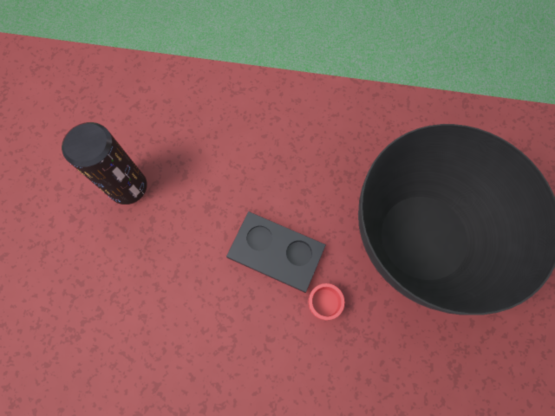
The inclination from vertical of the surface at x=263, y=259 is 90 degrees.
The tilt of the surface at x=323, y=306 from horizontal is 0 degrees.
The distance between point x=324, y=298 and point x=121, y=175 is 11 inches.
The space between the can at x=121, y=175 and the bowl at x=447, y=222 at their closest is 11 inches.
